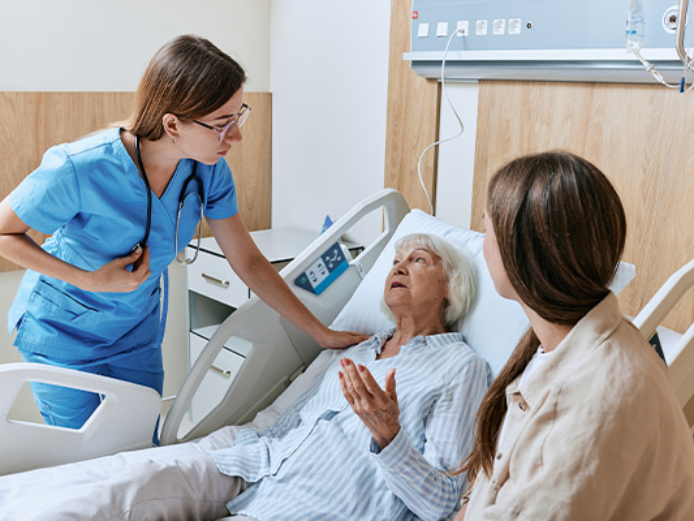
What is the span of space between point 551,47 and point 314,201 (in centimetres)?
150

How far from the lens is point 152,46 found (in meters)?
3.34

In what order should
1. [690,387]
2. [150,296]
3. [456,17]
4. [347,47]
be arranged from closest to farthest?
[690,387], [150,296], [456,17], [347,47]

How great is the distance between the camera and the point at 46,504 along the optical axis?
1640 millimetres

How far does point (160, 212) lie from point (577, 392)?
130 cm

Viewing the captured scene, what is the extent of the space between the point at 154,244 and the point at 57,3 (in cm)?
154

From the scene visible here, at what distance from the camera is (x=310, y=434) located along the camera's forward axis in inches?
74.8

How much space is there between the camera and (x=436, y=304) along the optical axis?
81.5 inches

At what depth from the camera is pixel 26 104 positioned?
305 centimetres

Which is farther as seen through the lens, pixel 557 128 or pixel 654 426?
pixel 557 128

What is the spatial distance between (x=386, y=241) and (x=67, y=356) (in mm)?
1051

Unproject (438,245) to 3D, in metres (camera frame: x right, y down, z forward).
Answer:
(0.24, -0.04, 2.10)

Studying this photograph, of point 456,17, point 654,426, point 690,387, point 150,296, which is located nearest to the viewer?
point 654,426

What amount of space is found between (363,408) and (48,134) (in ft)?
7.10

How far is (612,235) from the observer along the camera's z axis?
1.06 metres

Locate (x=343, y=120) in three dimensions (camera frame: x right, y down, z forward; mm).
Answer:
(-16, -578, 3270)

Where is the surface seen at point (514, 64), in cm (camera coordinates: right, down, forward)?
(50, -59, 236)

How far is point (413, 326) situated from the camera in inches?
81.9

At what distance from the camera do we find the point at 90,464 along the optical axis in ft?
6.06

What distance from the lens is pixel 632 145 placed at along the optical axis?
85.2 inches

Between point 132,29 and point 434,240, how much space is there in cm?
184

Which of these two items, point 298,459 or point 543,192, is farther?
point 298,459

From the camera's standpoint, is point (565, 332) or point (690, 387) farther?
point (690, 387)
